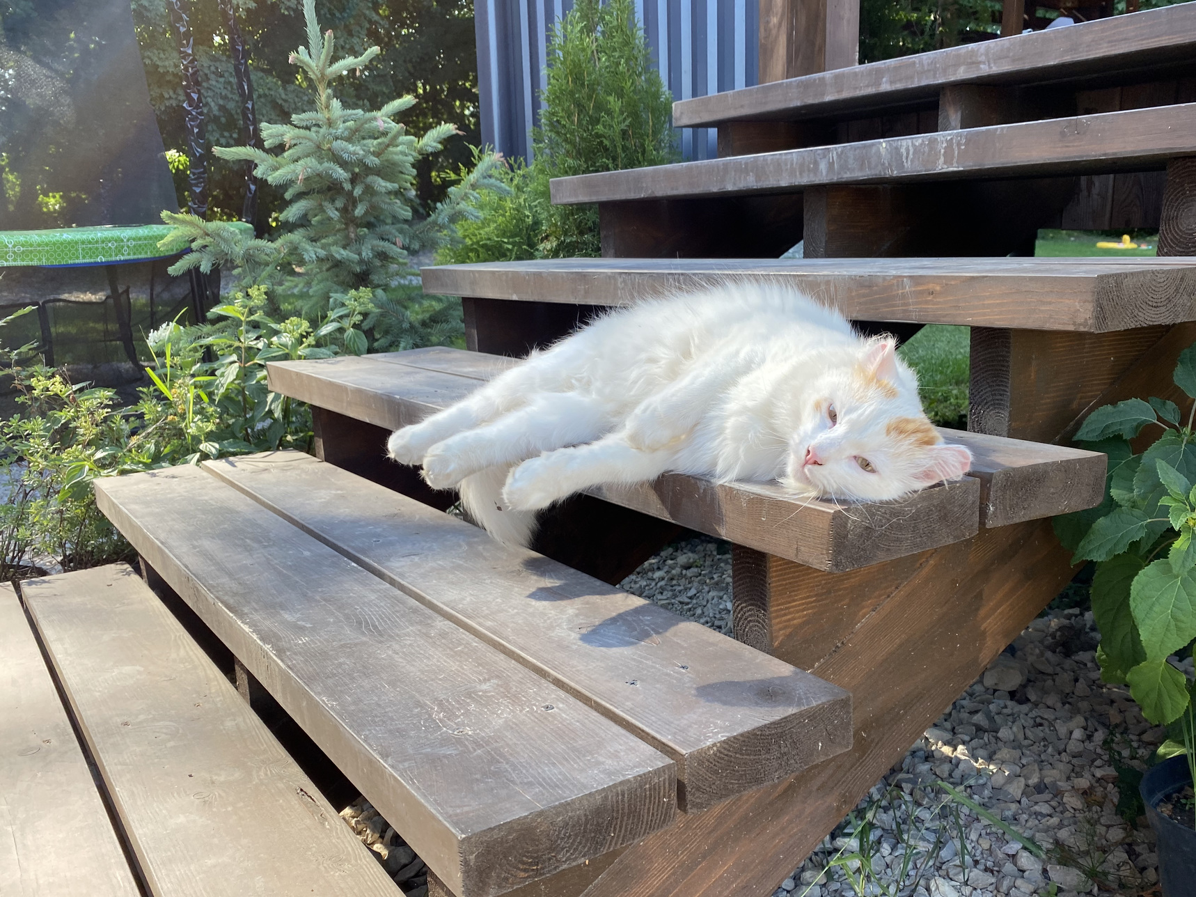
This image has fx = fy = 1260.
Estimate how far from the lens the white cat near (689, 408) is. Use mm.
985 mm.
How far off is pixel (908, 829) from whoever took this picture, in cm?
118.4 cm.
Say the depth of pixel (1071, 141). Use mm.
1149 mm.
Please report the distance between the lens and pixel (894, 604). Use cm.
98.8 cm.
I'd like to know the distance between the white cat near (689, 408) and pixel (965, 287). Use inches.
9.5 in.
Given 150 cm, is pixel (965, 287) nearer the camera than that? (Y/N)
Y.
